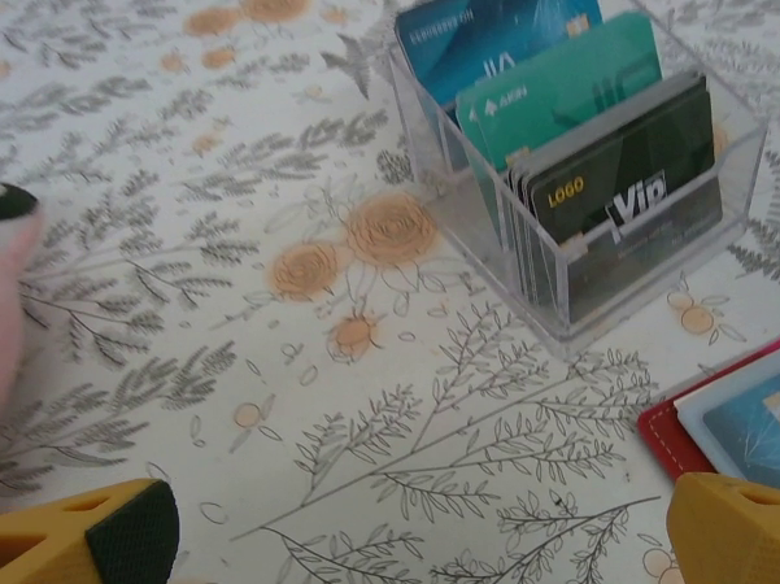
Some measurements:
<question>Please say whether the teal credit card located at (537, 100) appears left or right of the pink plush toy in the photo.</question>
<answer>Right.</answer>
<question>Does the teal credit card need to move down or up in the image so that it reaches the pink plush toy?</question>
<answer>Down.</answer>
